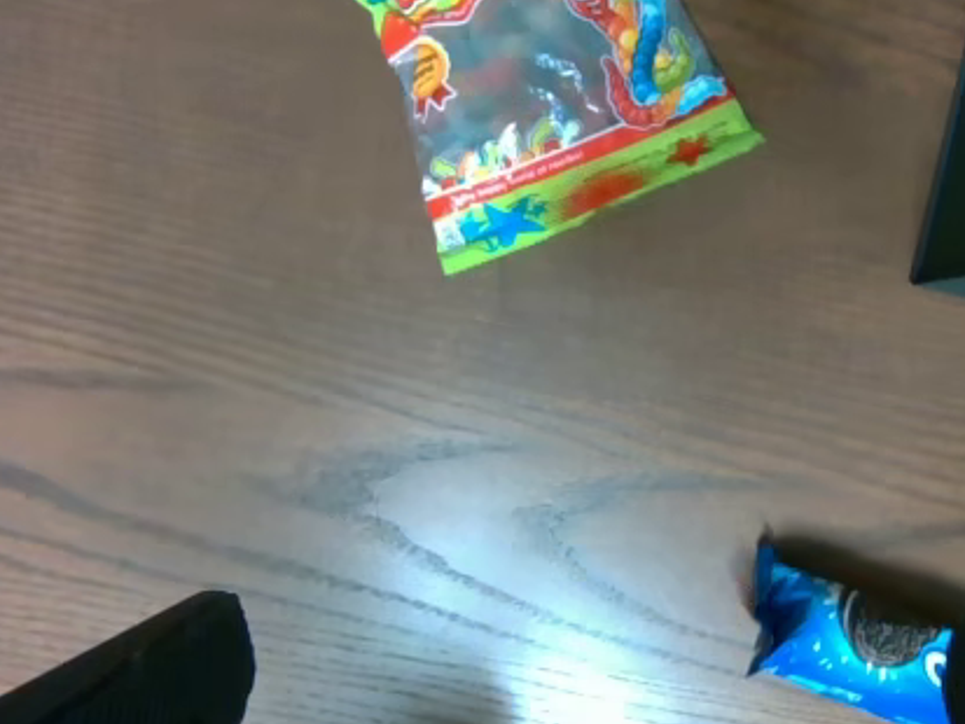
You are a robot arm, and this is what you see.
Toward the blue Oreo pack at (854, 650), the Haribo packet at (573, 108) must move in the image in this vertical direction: down.
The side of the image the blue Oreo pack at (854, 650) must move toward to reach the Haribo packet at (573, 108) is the left.
